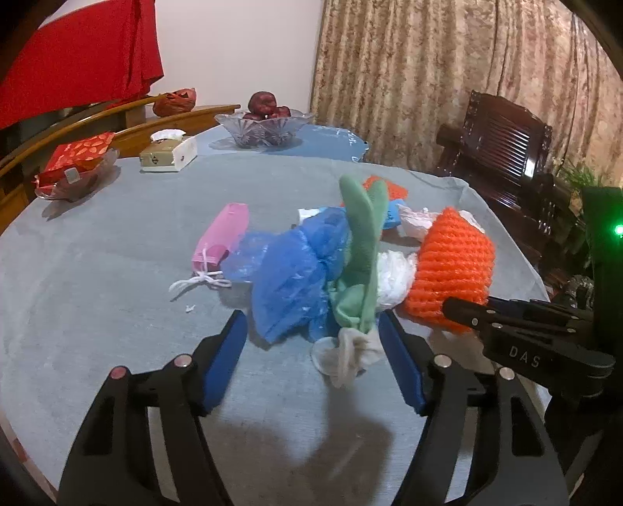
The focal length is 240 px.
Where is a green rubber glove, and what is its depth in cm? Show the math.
Pixel: (353, 290)
Edges: (348, 327), (364, 188)
Span in the image = √((364 − 348)² + (327 − 188)²) = 140 px
Physical span ≈ 8.8 cm
Distance = focal length × physical span ÷ span in the image = 240 × 8.8 ÷ 140 = 15.1 cm
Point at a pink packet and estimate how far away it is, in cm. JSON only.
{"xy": [228, 227], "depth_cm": 21.4}
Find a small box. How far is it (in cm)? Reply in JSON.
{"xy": [165, 155], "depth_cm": 40.0}
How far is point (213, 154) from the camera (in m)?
0.483
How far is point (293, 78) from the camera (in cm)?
185.3
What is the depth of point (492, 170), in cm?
128.8
